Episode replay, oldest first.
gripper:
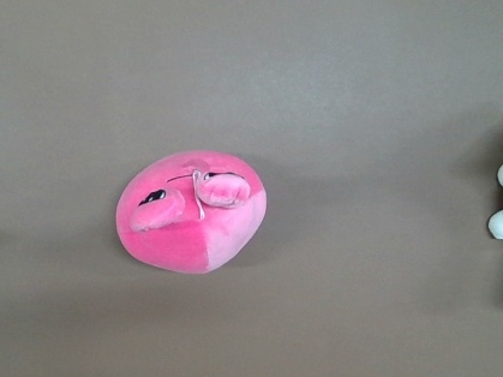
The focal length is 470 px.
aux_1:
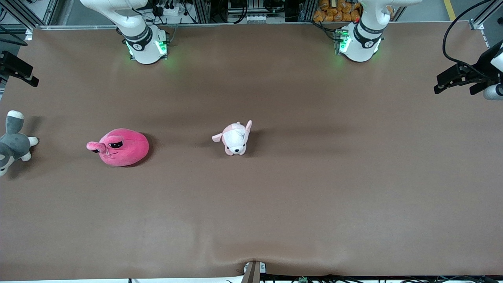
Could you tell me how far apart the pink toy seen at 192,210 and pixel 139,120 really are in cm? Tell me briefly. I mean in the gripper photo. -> Close to 16.1 cm.
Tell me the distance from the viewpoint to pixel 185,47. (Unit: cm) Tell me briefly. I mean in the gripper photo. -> The camera is 63.3 cm from pixel 185,47.
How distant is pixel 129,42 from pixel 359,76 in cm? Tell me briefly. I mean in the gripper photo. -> Roughly 31.4 cm.
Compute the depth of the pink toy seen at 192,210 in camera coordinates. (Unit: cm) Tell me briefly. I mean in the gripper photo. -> That's 56.8 cm.
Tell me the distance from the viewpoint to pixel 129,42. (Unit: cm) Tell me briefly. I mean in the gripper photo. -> Roughly 62.7 cm.
